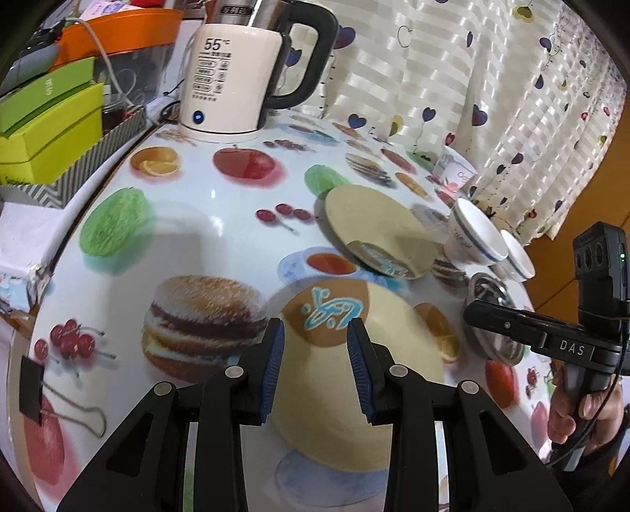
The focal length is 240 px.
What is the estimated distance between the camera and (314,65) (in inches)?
9.68

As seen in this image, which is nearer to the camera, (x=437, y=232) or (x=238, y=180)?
(x=238, y=180)

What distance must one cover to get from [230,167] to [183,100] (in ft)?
0.484

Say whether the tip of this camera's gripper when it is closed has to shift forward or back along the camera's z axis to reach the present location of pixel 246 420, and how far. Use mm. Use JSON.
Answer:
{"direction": "back", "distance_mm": 66}

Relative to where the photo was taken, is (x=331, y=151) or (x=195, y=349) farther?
(x=331, y=151)

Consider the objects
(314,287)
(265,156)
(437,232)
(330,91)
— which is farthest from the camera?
(330,91)

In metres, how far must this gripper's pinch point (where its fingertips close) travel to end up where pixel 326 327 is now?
0.046

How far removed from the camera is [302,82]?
0.268 m

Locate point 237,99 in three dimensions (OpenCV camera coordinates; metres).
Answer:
(-0.102, -0.223, 0.260)

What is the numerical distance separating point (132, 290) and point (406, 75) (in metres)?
0.656

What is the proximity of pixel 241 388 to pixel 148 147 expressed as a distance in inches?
13.14

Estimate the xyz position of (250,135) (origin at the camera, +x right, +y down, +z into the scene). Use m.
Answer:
(-0.095, -0.197, 0.324)

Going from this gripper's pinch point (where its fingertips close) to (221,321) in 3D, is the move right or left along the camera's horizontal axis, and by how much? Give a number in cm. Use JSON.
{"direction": "left", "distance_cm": 6.7}

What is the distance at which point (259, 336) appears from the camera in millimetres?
167

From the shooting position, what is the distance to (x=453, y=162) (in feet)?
1.575

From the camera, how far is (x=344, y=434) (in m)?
0.133

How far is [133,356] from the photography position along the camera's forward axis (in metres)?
0.123

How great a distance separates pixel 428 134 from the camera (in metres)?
0.555

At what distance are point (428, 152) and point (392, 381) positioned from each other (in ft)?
2.389

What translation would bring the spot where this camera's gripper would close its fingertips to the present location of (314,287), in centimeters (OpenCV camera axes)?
(0.1, -1.8, 4.8)

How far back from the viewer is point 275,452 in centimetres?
12.1

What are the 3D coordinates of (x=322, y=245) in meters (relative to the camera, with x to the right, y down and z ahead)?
(0.009, -0.019, 0.243)

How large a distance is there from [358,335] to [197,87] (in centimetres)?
34.6

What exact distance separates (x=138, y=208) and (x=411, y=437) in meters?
0.264

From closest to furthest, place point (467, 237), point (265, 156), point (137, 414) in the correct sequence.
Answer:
point (137, 414)
point (467, 237)
point (265, 156)

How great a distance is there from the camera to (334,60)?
38.5cm

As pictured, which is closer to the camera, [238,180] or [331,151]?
[238,180]
